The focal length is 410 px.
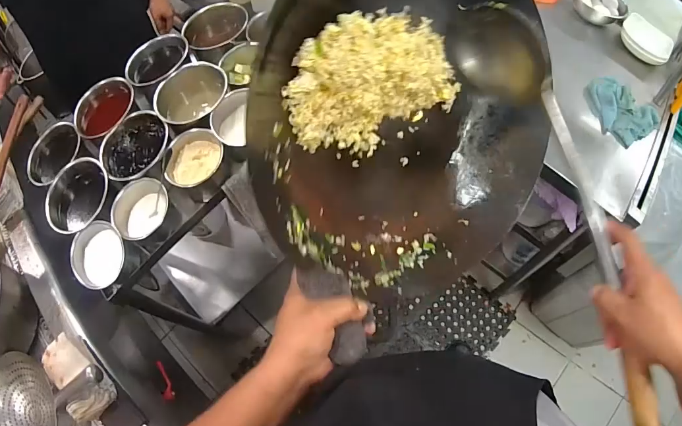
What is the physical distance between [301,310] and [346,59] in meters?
0.250

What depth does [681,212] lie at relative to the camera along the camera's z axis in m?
0.876

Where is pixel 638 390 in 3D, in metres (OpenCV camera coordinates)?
(0.255, 0.166, 0.263)

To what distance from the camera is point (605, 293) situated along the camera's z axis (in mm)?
295

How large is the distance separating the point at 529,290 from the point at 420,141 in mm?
1005

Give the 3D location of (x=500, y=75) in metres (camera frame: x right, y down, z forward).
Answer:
(0.199, -0.171, 0.460)

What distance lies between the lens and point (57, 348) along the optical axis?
55.8 centimetres

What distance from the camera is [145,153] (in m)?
0.717

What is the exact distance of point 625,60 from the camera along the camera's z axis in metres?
0.751

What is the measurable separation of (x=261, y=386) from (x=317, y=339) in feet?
0.229

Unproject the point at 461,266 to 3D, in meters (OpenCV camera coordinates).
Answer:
(0.167, 0.076, 0.548)

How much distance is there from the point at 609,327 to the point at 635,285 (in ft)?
0.146

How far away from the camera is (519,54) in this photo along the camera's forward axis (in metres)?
0.421

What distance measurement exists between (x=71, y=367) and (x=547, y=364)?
144.8 centimetres

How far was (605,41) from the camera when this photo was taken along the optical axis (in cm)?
77.7

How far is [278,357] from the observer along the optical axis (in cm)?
36.4

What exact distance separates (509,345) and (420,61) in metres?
1.212

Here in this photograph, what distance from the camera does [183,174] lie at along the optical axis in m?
0.704
